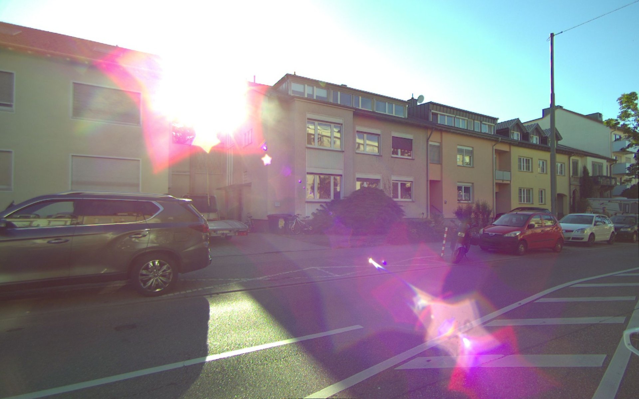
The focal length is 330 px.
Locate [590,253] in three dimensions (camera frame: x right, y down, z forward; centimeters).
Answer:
(965, 177, 1176)

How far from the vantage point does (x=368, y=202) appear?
19.1m

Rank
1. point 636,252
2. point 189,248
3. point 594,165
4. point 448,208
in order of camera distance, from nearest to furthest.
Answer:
point 189,248 < point 636,252 < point 448,208 < point 594,165

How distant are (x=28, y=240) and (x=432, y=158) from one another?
25.6 metres

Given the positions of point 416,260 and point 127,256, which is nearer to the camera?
point 127,256

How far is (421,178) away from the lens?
2559cm

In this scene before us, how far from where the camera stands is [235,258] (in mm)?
9772

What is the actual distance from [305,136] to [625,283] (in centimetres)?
1820

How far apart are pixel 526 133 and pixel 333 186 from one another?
81.7 feet

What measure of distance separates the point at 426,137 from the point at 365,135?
16.5 feet

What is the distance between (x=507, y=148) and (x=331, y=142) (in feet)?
67.2

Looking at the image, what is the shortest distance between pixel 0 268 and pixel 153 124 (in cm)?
1276

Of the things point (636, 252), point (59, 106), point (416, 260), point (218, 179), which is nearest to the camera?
point (416, 260)

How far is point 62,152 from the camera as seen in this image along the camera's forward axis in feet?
47.0

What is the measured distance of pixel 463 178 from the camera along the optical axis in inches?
1102

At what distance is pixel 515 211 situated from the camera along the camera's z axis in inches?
505

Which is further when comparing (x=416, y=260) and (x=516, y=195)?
(x=516, y=195)

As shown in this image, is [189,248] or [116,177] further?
[116,177]

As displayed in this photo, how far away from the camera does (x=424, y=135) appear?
25818mm

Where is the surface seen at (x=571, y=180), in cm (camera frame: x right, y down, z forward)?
(2874, -234, 3766)

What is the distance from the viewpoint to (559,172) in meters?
36.7

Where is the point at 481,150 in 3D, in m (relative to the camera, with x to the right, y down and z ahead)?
(14.25, -4.44, 29.31)

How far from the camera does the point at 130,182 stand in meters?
15.8
